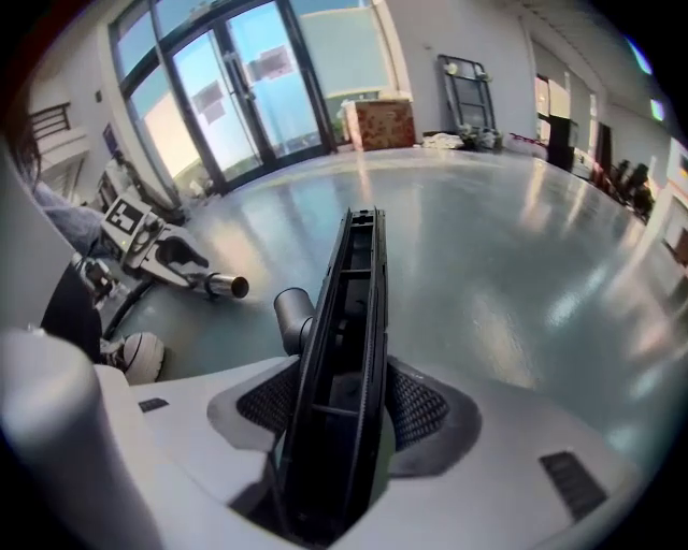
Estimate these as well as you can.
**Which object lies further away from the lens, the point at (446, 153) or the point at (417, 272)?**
the point at (446, 153)

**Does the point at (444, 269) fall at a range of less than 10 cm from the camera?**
no

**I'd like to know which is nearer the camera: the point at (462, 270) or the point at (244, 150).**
the point at (462, 270)

